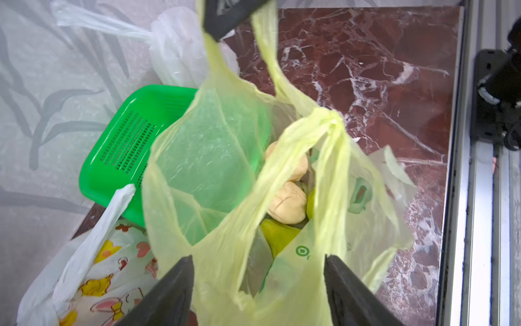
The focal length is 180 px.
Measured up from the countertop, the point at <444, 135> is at 0 cm.
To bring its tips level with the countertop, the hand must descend 25 cm.
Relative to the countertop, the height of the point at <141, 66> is 8 cm.
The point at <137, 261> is 7 cm above the countertop.
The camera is 36 cm above the countertop.
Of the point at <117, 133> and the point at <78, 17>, the point at <117, 133> is lower.
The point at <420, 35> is 0 cm above the countertop.
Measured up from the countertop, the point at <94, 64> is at 16 cm.
